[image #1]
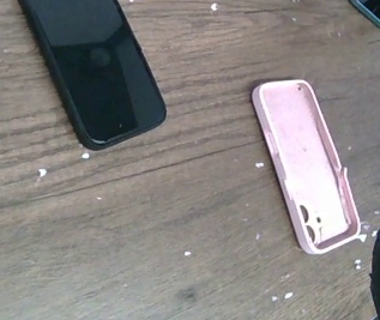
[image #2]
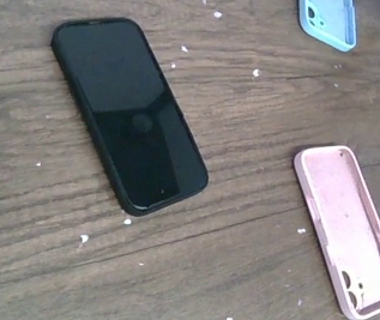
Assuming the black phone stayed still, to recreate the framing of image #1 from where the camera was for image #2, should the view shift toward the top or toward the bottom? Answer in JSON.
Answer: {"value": "toward the bottom"}
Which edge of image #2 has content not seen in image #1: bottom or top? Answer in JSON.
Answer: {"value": "top"}
